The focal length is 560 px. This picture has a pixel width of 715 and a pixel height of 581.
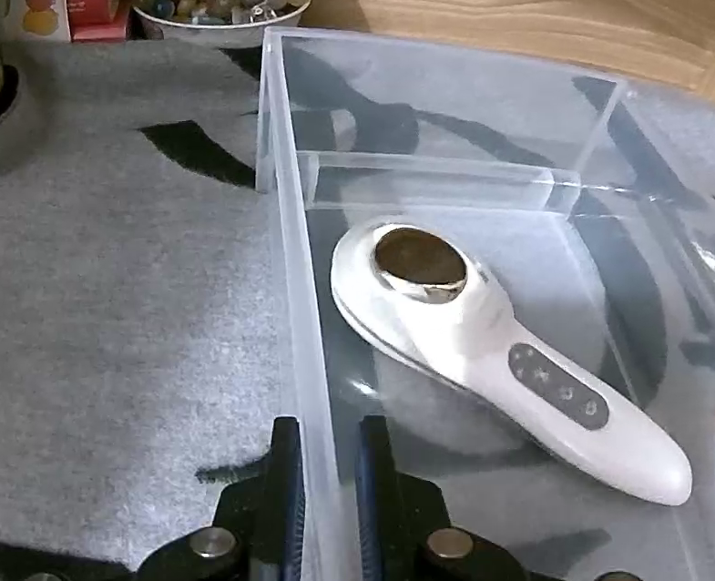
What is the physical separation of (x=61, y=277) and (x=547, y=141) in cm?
21.9

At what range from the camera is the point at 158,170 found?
0.238 metres

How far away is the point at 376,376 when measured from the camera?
0.193 meters

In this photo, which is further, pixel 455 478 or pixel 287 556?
pixel 455 478

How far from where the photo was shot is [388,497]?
0.090 meters

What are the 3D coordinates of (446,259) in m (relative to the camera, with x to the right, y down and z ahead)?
(0.029, -0.010, 0.180)

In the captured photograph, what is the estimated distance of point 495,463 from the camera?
179mm

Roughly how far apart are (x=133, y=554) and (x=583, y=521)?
144 mm

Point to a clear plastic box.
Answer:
(294,287)

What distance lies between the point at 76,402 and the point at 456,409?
12.9 cm

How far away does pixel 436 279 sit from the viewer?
0.175 meters

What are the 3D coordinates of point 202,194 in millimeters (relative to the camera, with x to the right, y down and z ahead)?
(-67, -42, 235)

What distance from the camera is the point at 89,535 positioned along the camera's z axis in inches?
5.44

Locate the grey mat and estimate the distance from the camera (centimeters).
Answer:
(76, 342), 17.8 centimeters

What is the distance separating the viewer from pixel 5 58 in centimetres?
22.1

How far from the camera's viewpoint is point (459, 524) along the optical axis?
0.535ft

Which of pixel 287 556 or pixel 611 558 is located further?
pixel 611 558

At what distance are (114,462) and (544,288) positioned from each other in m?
0.184

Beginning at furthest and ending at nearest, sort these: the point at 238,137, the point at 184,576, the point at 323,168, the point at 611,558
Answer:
the point at 238,137, the point at 323,168, the point at 611,558, the point at 184,576
